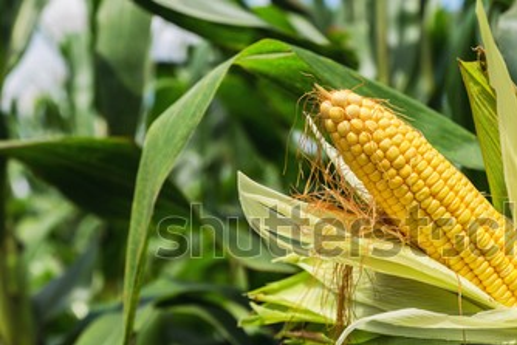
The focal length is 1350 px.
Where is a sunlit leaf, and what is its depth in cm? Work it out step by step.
Position in the image: (335, 75)
Edge pixels: (245, 50), (480, 152)
Span in pixels = sqrt((480 - 245)^2 + (152 - 50)^2) = 256 px
Actual span: about 16.1 cm
Depth = focal length * actual span / span in pixels = 1350 * 16.1 / 256 = 84.9 cm
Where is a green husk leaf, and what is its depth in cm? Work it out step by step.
Position in the image: (341, 245)
Edge pixels: (242, 201), (496, 304)
Span in pixels = sqrt((496 - 242)^2 + (304 - 201)^2) = 274 px
Actual span: about 15.5 cm
Depth = focal length * actual span / span in pixels = 1350 * 15.5 / 274 = 76.4 cm
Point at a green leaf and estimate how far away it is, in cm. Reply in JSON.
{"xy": [154, 181], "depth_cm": 78.2}
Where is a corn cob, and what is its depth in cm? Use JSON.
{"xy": [426, 195], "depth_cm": 72.3}
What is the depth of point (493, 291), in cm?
74.5
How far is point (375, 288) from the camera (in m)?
0.78
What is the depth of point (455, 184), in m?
0.73
